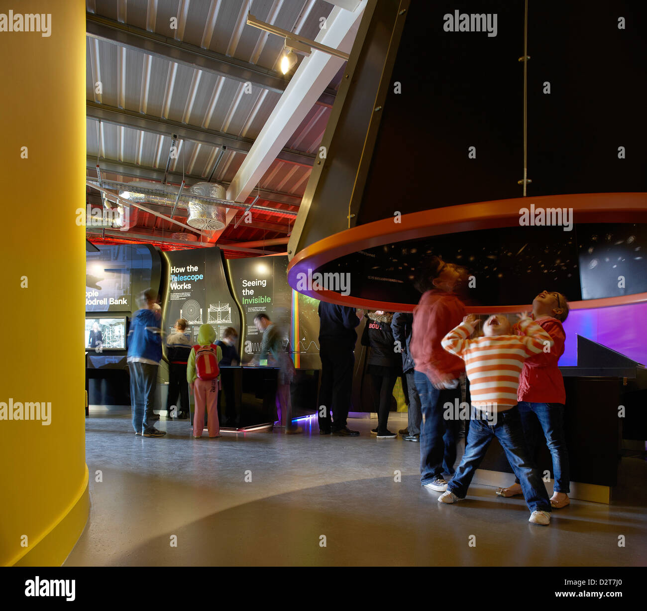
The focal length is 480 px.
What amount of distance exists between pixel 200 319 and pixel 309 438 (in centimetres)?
497

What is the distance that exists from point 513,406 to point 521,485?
1.66 ft

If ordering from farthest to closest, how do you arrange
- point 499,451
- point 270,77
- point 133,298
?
1. point 133,298
2. point 270,77
3. point 499,451

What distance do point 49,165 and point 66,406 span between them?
1151 mm

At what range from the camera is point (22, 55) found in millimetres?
1897

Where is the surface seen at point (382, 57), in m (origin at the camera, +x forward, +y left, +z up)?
(2.21, -0.27, 1.15)

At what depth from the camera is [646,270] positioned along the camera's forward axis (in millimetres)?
2994

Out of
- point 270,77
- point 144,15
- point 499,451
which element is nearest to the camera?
point 499,451

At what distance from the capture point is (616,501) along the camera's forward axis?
10.4 feet

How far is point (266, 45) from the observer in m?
5.71

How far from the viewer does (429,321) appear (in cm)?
314

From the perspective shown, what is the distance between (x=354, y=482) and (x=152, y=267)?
23.9 feet

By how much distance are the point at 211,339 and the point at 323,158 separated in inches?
154

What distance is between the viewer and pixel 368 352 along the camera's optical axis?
7867mm

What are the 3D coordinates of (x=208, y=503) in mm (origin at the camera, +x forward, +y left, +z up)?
(2988, 720, -1243)

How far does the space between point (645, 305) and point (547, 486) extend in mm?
3994

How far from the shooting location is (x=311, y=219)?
2314 mm

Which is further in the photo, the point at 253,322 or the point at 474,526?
the point at 253,322

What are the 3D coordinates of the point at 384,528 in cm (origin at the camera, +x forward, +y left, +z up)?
(254, -33, -119)

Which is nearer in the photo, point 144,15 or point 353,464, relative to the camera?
point 353,464

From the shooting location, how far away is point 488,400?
2770mm

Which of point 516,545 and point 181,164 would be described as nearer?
point 516,545

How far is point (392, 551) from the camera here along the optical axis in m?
2.23
